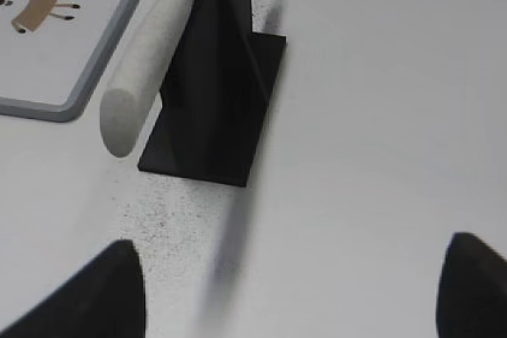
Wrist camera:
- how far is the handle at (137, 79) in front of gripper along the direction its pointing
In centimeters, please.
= 16.0
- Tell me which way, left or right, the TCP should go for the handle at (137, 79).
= left
